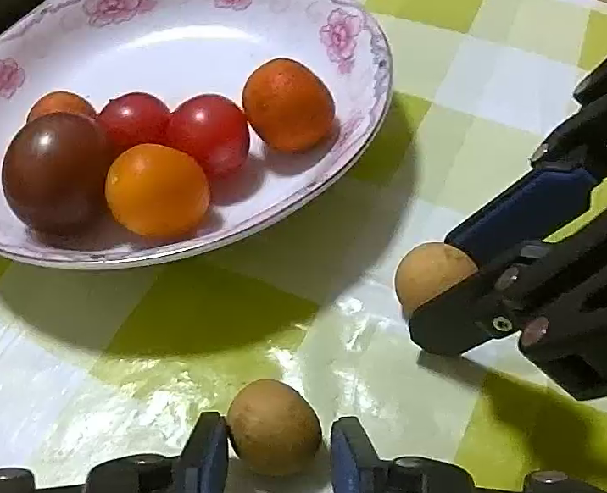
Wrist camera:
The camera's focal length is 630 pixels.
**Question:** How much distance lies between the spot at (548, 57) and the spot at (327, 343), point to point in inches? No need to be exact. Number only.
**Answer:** 7

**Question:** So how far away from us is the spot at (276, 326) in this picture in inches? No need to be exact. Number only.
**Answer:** 8

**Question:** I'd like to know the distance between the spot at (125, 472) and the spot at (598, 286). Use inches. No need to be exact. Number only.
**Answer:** 3

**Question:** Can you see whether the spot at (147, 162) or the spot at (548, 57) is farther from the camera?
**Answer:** spot at (548, 57)

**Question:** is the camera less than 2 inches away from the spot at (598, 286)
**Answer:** No.

